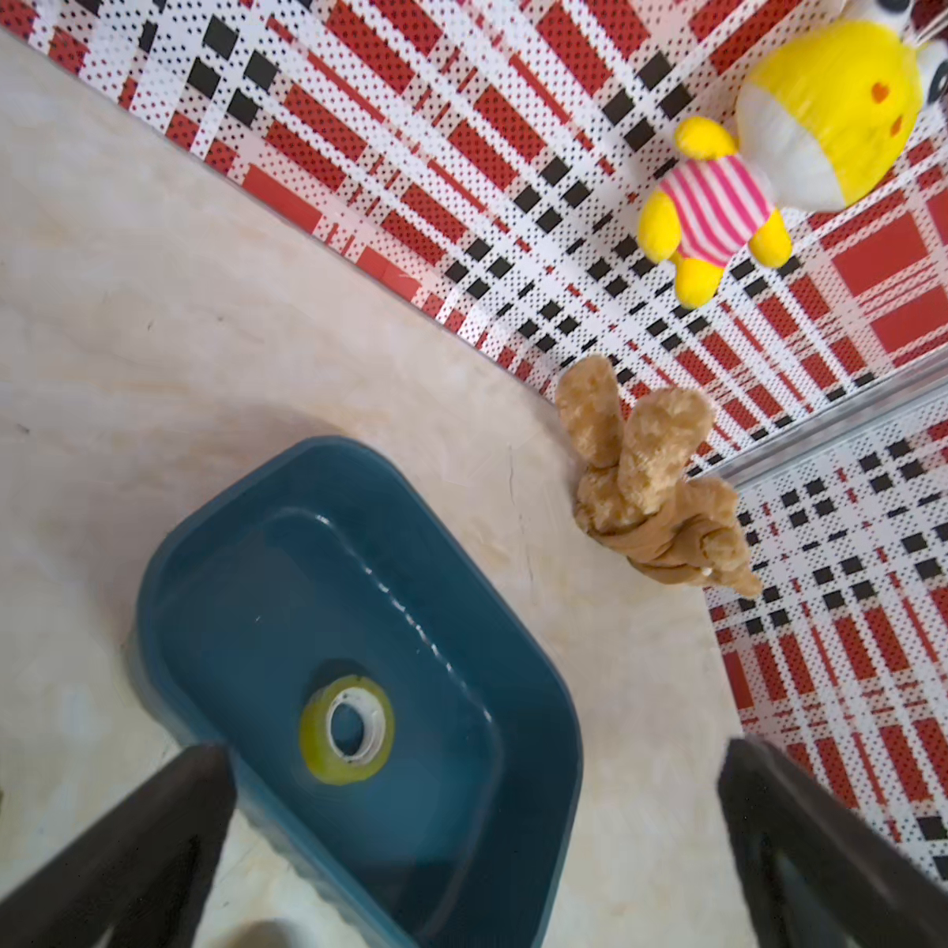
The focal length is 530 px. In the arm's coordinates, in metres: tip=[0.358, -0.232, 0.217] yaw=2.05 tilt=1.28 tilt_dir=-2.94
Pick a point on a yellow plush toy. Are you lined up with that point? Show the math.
Yellow plush toy: at (833, 96)
Where the gripper would land if it went straight down: (121, 868)
Offset right in the image ~ 0.178 m
Offset up in the image ~ 0.366 m
Image right, in the arm's axes = (cos(yaw), sin(yaw)) = (cos(2.05), sin(2.05)) = (-0.461, 0.887)
Image up, in the arm's axes = (-sin(yaw), cos(yaw)) = (-0.887, -0.461)
Move = offset right * image right + offset up * image up = 0.178 * (-0.461, 0.887) + 0.366 * (-0.887, -0.461) = (-0.407, -0.011) m
Target = tip + move = (0.358, -0.232) + (-0.407, -0.011) = (-0.049, -0.243) m
Length of the move = sqrt((-0.407)**2 + (-0.011)**2) = 0.407 m
Lined up (within 0.02 m)? 0.407 >= 0.02, so no
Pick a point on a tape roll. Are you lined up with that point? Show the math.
Tape roll: at (353, 693)
Where the gripper would land if it went straight down: (121, 868)
Offset right in the image ~ 0.084 m
Offset up in the image ~ 0.078 m
Image right, in the arm's axes = (cos(yaw), sin(yaw)) = (cos(2.05), sin(2.05)) = (-0.461, 0.887)
Image up, in the arm's axes = (-sin(yaw), cos(yaw)) = (-0.887, -0.461)
Move = offset right * image right + offset up * image up = 0.084 * (-0.461, 0.887) + 0.078 * (-0.887, -0.461) = (-0.108, 0.039) m
Target = tip + move = (0.358, -0.232) + (-0.108, 0.039) = (0.250, -0.193) m
Length of the move = sqrt((-0.108)**2 + 0.039**2) = 0.115 m
Lined up (within 0.02 m)? 0.115 >= 0.02, so no
